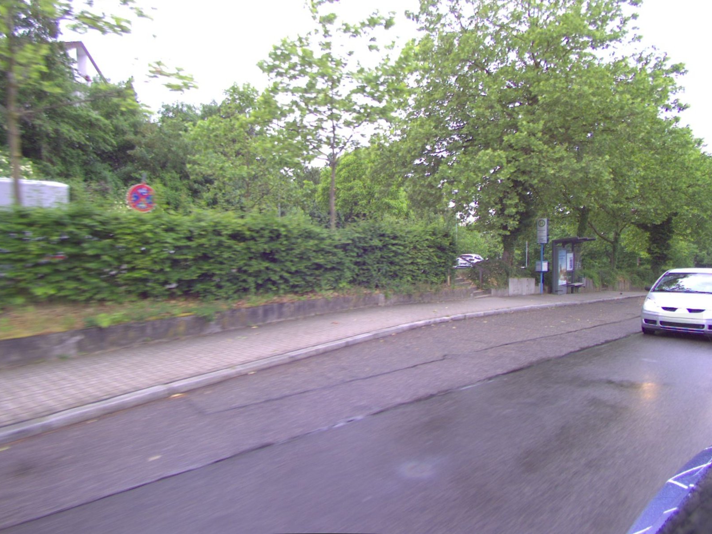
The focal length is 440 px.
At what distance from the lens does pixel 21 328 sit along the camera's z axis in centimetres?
560

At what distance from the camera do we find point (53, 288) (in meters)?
6.56

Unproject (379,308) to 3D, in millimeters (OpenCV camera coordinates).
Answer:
(628, 1075, 11996)

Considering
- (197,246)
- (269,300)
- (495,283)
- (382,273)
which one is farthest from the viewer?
(495,283)

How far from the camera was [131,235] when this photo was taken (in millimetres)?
7303

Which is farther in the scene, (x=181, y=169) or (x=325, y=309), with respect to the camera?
(x=181, y=169)

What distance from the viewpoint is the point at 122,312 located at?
21.4 feet

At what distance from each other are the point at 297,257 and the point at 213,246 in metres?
2.37

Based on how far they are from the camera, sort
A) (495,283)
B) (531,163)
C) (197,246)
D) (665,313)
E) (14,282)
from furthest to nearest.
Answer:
(495,283) → (531,163) → (665,313) → (197,246) → (14,282)

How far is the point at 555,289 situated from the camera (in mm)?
22881

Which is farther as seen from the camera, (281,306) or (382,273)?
(382,273)

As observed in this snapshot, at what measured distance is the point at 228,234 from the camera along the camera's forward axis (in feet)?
30.5

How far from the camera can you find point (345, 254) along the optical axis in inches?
484

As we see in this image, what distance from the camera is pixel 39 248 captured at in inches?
250

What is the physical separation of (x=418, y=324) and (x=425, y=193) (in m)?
10.1

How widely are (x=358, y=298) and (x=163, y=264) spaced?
18.6ft

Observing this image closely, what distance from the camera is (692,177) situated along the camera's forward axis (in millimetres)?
24448

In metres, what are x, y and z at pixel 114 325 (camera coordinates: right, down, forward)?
(-3.59, 0.83, 6.35)

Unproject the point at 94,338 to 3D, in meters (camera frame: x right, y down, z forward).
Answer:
(-3.78, 1.00, 6.16)

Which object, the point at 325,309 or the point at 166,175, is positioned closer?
the point at 325,309

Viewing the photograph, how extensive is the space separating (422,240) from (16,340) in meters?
11.8

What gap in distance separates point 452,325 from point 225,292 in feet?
17.2

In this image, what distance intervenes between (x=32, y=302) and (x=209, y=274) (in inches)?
125
